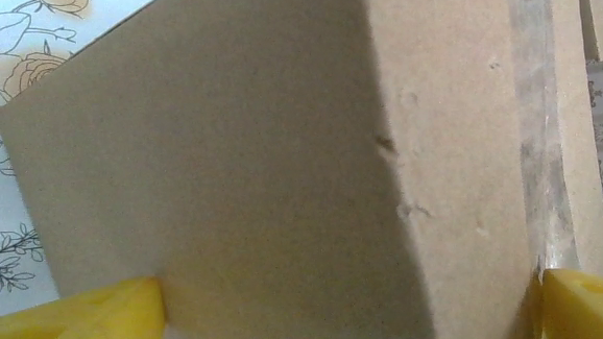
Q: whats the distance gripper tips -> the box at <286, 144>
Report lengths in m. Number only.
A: 0.047
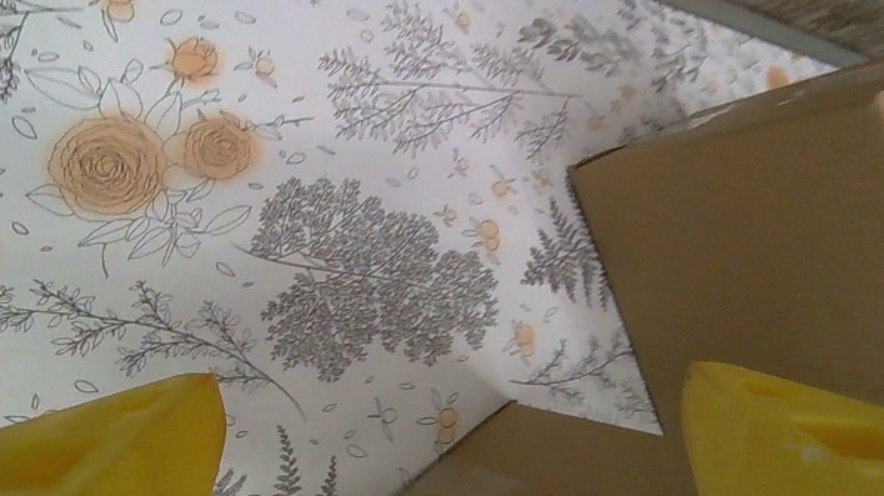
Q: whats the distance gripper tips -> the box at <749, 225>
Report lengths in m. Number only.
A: 0.217
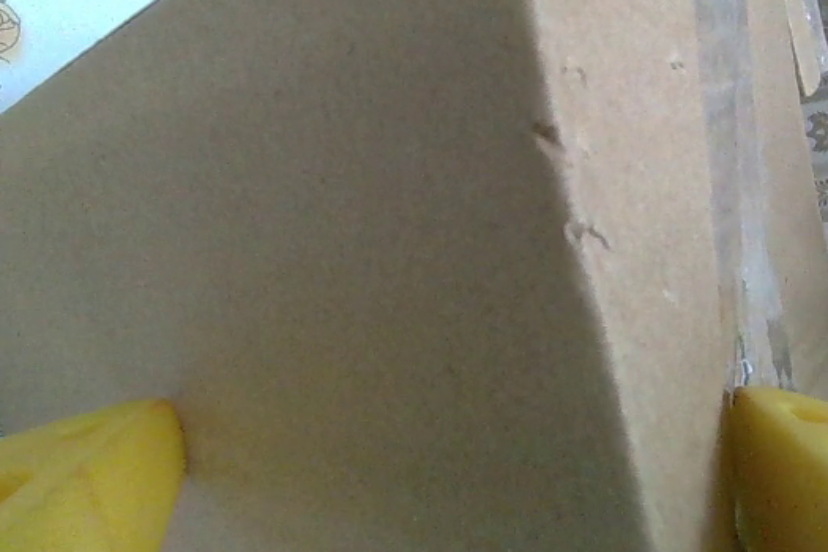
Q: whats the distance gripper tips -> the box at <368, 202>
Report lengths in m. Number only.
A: 0.043
